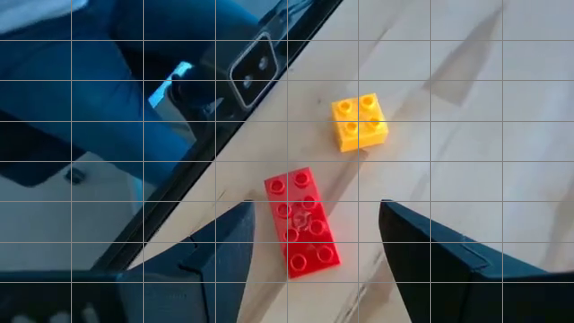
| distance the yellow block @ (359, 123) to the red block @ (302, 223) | 7.7 centimetres |
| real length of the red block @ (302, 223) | 6.2 centimetres |
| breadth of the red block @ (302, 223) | 3.1 centimetres |
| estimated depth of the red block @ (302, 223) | 17.8 centimetres |
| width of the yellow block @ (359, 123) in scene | 3.3 centimetres |
